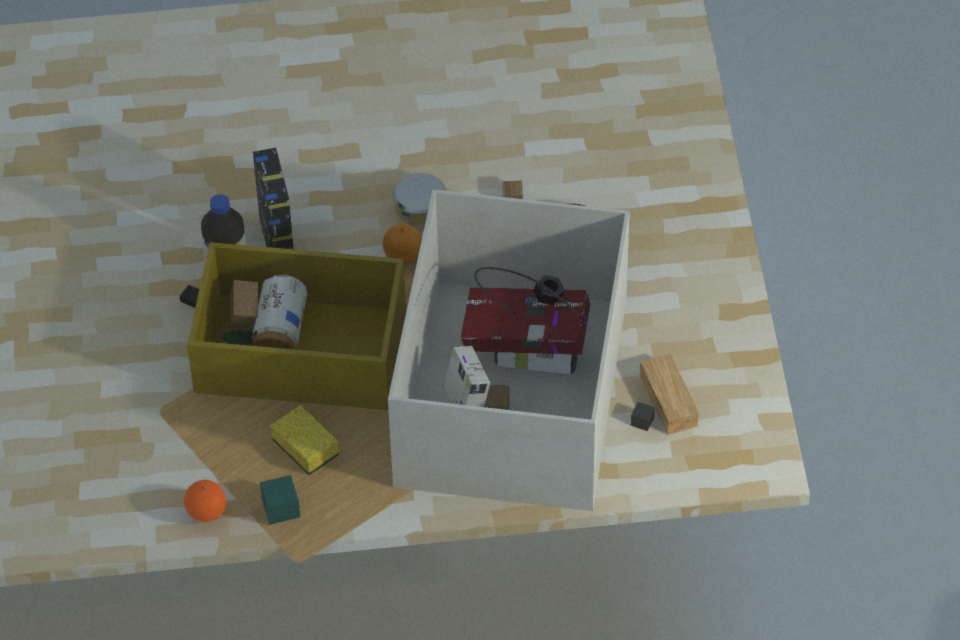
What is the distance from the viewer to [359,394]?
16.028 ft

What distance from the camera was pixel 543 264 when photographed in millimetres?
4981

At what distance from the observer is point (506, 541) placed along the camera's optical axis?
18.553 ft

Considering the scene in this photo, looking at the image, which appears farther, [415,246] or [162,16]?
[162,16]

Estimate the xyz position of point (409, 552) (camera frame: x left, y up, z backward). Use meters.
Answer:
(0.123, -0.406, -5.643)

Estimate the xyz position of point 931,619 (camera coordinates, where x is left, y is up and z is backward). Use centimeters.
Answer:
(-77.4, -51.4, -554.4)

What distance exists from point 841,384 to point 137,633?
4.423 ft

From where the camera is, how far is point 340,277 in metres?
4.976

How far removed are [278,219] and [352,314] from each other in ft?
0.615

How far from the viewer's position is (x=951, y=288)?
5990 millimetres

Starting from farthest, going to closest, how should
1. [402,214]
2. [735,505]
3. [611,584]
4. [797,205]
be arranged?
[797,205] → [611,584] → [402,214] → [735,505]

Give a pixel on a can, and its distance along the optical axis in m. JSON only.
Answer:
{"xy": [415, 196], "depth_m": 5.124}

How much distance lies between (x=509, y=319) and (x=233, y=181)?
589mm

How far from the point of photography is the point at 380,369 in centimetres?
482.9

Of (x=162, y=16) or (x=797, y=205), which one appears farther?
(x=797, y=205)

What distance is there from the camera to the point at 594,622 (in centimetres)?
554.9

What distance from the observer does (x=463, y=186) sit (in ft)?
17.000

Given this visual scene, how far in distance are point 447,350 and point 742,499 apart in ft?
1.712

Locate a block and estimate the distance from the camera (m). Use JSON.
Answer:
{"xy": [669, 394], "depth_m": 4.877}
